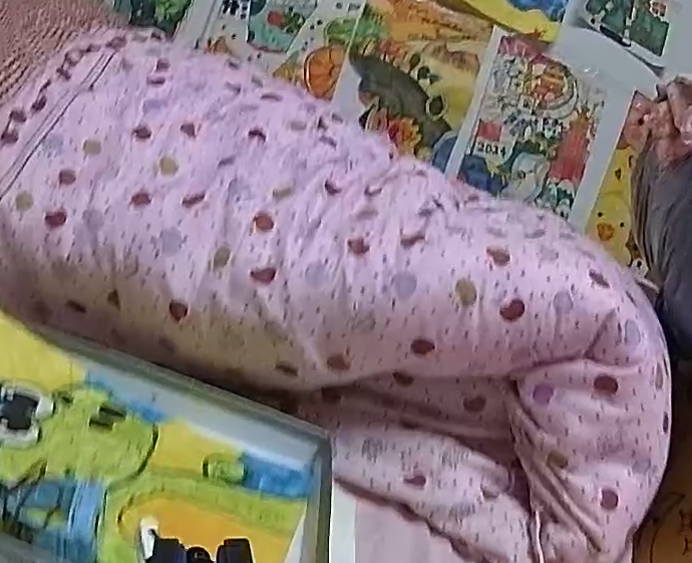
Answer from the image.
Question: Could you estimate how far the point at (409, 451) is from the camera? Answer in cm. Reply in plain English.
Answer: Along the camera's viewing axis, the point at (409, 451) is 52.7 cm out.

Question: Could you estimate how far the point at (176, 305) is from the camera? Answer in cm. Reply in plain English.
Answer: Along the camera's viewing axis, the point at (176, 305) is 47.9 cm out.

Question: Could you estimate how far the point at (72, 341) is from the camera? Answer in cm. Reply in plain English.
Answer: Along the camera's viewing axis, the point at (72, 341) is 49.6 cm out.

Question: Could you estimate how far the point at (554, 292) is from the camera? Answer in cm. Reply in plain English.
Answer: Along the camera's viewing axis, the point at (554, 292) is 46.3 cm out.

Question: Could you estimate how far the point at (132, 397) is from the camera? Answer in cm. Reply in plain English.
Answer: Along the camera's viewing axis, the point at (132, 397) is 50.0 cm out.

